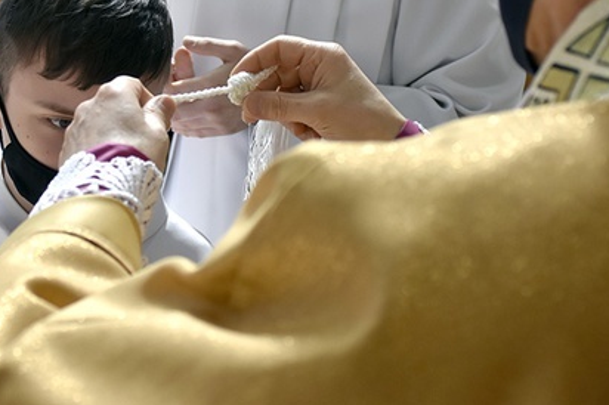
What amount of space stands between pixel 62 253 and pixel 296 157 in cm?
26

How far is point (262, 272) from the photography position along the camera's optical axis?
3.07 ft

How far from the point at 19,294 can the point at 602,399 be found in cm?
47

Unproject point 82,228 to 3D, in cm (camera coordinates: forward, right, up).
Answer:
(110, -20, -2)

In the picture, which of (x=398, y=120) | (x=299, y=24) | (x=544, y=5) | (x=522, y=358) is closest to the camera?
(x=522, y=358)

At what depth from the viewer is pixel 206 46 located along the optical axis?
7.24ft

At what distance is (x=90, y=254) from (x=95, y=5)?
103 centimetres

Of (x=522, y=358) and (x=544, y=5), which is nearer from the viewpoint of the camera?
(x=522, y=358)

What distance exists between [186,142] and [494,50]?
0.68 meters

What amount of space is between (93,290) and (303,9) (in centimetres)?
167

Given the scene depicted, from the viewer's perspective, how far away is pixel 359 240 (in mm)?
892

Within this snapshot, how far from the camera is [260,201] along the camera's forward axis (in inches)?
37.5

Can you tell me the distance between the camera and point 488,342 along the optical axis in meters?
0.87

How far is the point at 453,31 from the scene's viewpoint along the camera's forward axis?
2.52m

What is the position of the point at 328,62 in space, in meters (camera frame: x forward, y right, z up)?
(1.87, 0.04, 0.21)

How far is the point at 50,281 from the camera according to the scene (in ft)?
3.40

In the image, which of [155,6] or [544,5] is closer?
[544,5]

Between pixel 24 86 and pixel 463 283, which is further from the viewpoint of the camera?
pixel 24 86

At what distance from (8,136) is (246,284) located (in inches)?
48.8

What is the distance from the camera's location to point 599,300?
0.87 meters

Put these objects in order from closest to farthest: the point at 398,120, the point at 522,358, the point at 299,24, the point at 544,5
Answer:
the point at 522,358 < the point at 544,5 < the point at 398,120 < the point at 299,24

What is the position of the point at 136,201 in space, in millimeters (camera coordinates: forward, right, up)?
(1172, -160, 1)

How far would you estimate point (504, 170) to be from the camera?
91cm
